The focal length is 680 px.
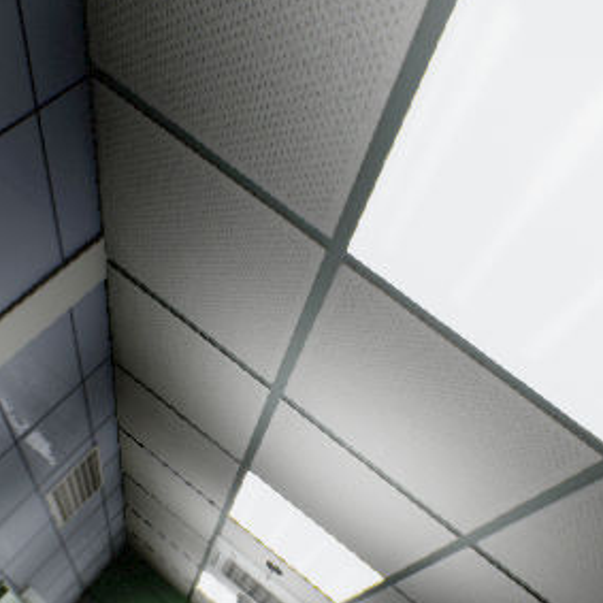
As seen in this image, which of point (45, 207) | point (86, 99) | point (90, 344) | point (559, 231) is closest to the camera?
point (559, 231)

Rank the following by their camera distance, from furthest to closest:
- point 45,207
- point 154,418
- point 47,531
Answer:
point 47,531 > point 154,418 > point 45,207

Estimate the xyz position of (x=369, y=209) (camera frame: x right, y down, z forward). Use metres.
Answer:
(0.18, -0.23, 1.88)

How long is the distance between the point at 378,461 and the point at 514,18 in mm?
1813

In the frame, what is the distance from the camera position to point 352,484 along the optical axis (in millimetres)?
3019

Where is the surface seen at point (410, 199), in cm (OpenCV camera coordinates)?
(27, -24, 178)

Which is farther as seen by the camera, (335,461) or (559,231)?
(335,461)

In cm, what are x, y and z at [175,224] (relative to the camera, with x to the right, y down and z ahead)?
(-46, -26, 253)

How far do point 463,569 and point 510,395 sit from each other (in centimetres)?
128

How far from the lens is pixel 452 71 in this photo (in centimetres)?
150

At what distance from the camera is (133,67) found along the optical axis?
212 centimetres

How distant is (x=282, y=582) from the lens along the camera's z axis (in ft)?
15.7

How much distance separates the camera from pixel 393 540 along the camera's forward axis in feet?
10.3

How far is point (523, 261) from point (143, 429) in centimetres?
327

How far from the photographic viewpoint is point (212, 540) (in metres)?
5.28

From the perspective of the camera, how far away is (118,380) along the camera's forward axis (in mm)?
4058

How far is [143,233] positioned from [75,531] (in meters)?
3.88

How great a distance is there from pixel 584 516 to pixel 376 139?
53.6 inches

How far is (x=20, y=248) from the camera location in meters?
2.54

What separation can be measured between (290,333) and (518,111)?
1.27m

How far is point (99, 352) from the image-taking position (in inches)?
146

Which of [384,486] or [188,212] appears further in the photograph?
[384,486]
